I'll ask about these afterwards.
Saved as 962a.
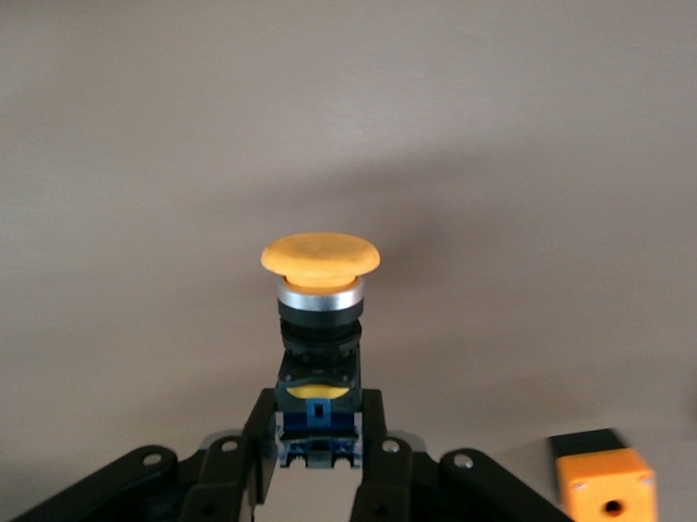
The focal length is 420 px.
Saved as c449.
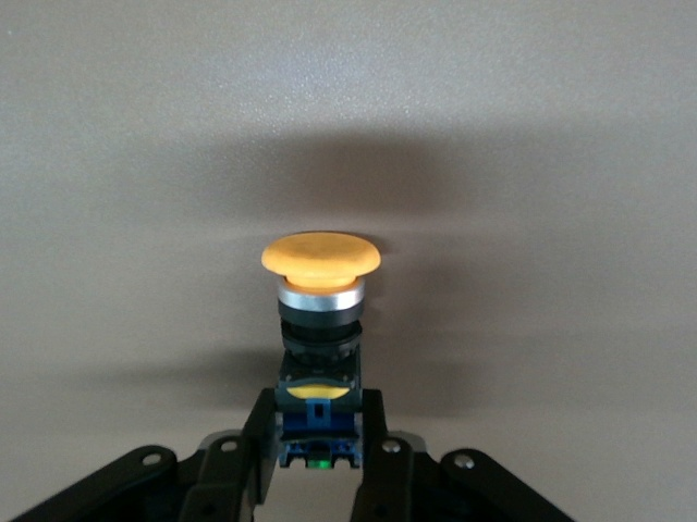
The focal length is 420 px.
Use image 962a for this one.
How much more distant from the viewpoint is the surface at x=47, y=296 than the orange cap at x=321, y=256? ~31.6 centimeters
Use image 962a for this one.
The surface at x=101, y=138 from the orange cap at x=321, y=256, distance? ~37.3 centimeters
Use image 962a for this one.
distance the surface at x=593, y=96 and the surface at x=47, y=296 ~58.0 centimeters
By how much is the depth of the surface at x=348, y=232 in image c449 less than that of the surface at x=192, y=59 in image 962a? 21.9 centimeters
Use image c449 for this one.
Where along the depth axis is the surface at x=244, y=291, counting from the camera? ~17.0 centimeters
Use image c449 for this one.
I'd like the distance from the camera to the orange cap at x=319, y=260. ~13.4 centimeters
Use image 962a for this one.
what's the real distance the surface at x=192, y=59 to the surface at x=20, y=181 ~22.1 centimeters
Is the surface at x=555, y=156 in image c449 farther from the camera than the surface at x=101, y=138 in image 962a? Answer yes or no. No
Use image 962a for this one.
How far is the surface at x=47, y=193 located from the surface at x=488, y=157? ~43.7 centimeters
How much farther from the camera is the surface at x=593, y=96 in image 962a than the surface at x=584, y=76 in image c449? 22.4 centimeters
